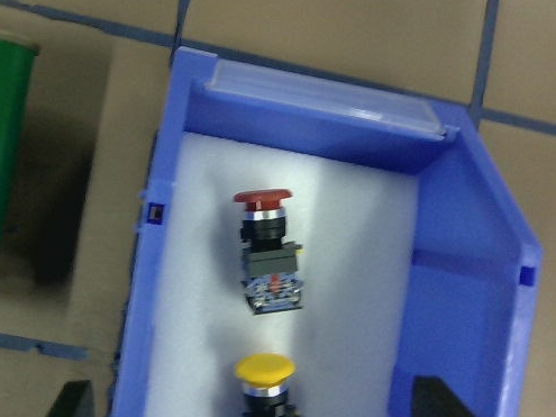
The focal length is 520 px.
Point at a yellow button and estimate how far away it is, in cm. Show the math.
Position in the image: (260, 370)
Opposite edges: (235, 370), (294, 370)
Size in the image = 294 - 235 = 59 px
Physical size ≈ 3.8 cm
Distance = focal length × physical size / size in the image = 520 × 3.8 / 59 = 33.5 cm
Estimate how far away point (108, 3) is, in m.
0.387
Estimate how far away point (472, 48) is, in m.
0.414
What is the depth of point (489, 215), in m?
0.296
